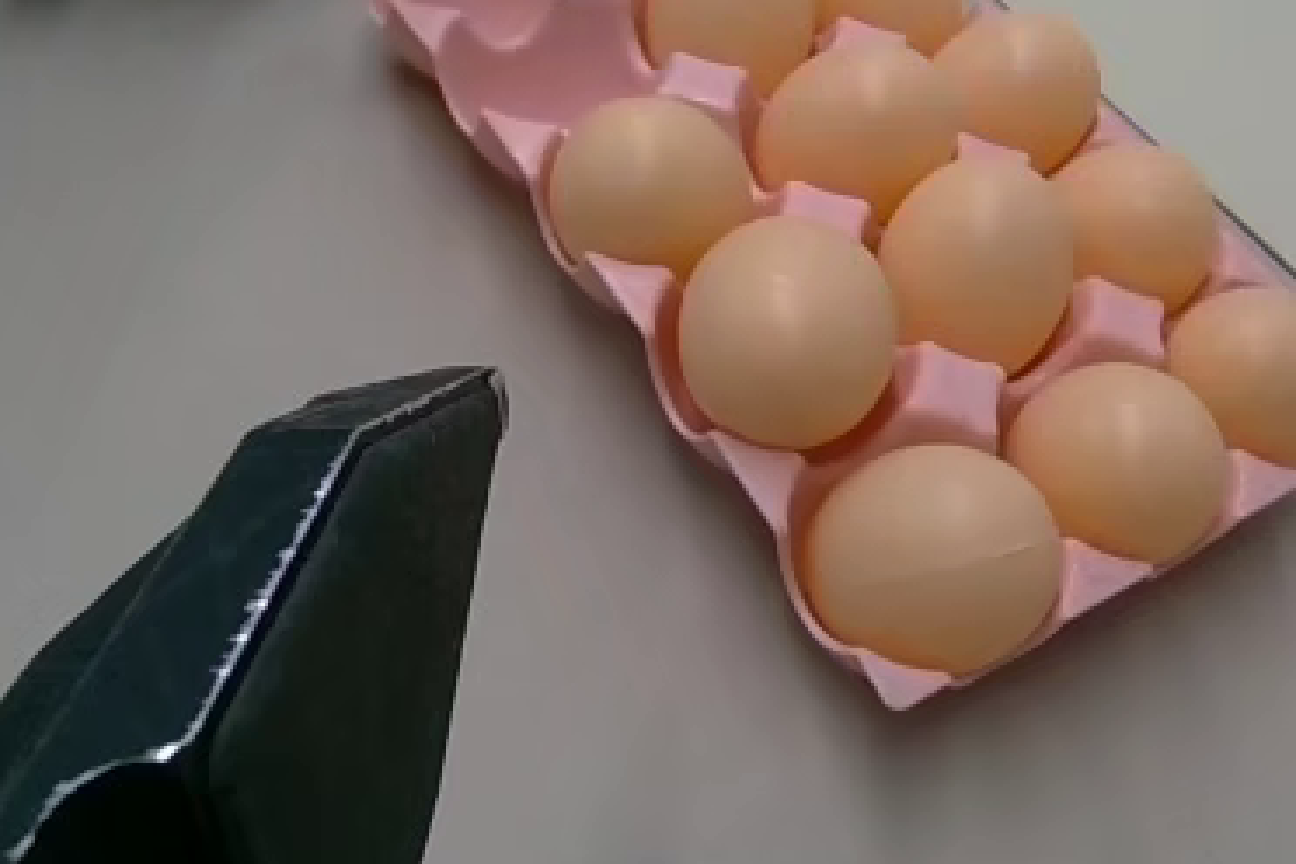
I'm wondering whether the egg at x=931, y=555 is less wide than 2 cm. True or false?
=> False
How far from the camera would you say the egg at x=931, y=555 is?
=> Around 22.3 cm
